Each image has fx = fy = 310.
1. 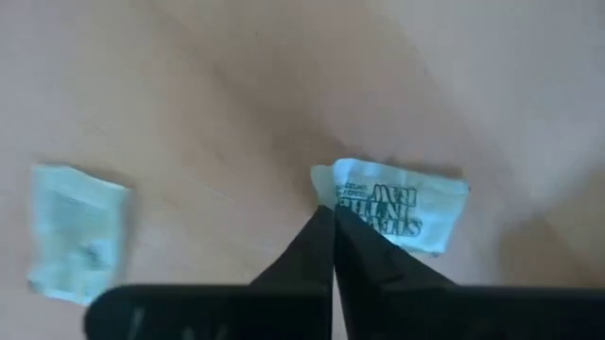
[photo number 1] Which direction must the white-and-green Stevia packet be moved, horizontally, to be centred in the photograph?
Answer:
right
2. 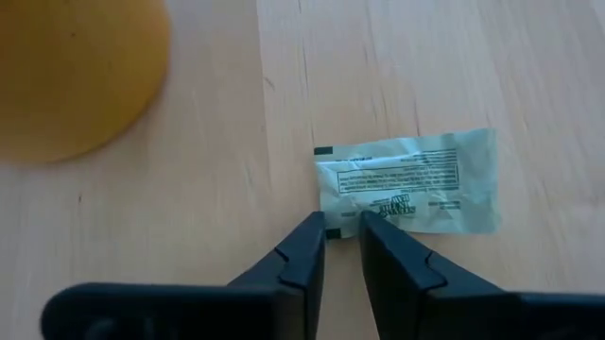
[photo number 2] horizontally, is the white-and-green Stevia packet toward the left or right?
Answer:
right
